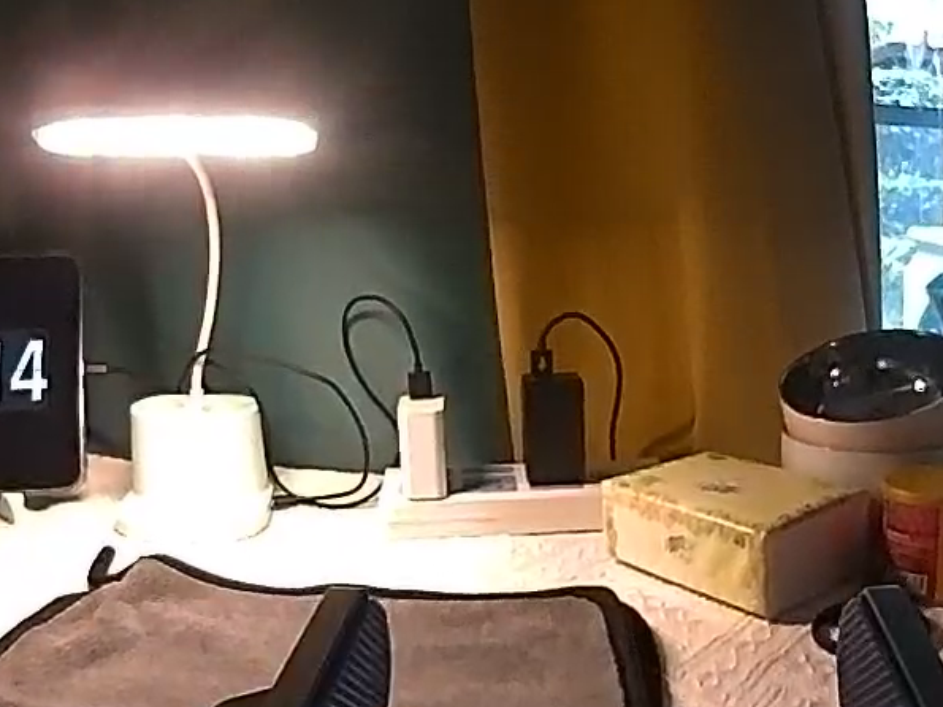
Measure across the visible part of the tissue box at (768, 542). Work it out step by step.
Physical size ~ 15.5 cm
Edges: (603, 491), (866, 572)
Size in the image = sqrt((866 - 603)**2 + (572 - 491)**2) = 275 px
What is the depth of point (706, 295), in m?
0.648
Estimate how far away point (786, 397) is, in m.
0.601
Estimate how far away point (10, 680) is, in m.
0.351
